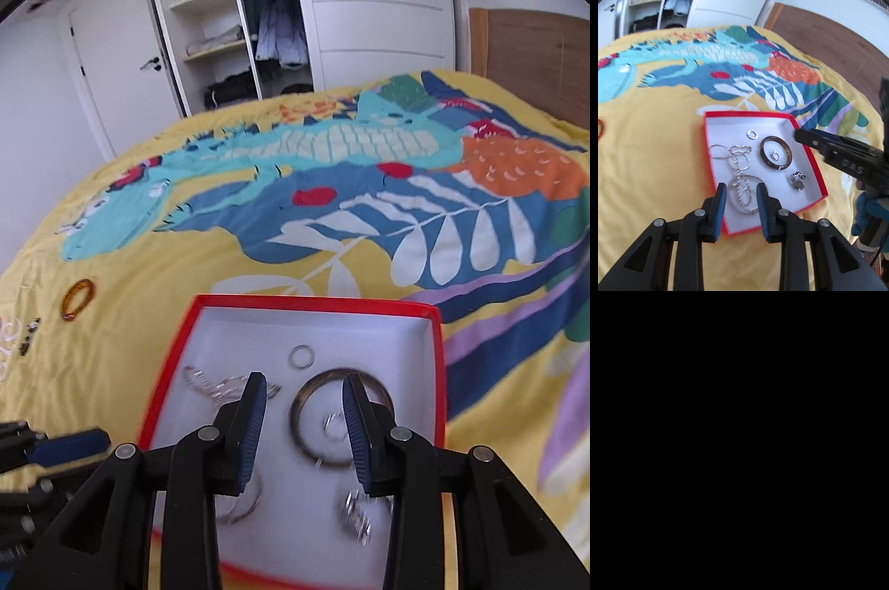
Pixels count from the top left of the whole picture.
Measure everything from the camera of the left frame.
**What's the distance from my viewpoint to pixel (x=311, y=200) in m? Just the number.**
0.364

**Which of the two, pixel (x=386, y=459) or the red-rimmed white box @ (x=438, y=364), is further from the camera?**
red-rimmed white box @ (x=438, y=364)

**How far is pixel (x=360, y=190) from me, looking through this camera in m? Just the number.**
0.357

**Please tell me the depth of pixel (x=488, y=320) as seen from the camera. (Unit: m) Just the number.**
0.191

**Need to know if pixel (x=508, y=498) is further from the camera than pixel (x=463, y=95). (Y/N)**
N

**What's the depth to pixel (x=358, y=166) in m? Just the number.**
0.402

**Give the 3D distance separating pixel (x=358, y=166) and the red-rimmed white box @ (x=438, y=364). (Unit: m) Just the number.**
0.343

**For the log: distance between pixel (x=311, y=200) and pixel (x=463, y=95) in m? Just the number.**
0.582

